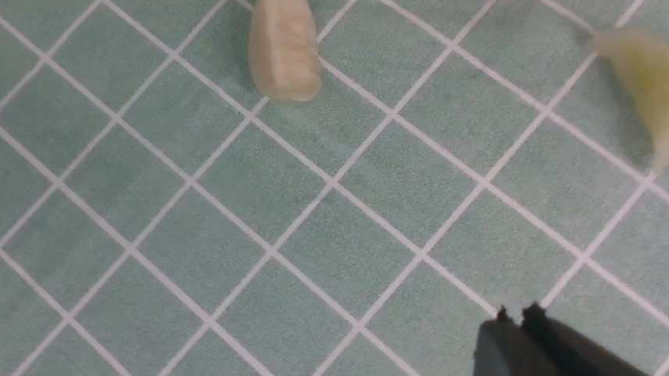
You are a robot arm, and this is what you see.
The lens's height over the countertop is 30.3 centimeters.
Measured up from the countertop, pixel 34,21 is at 0.0 centimeters.
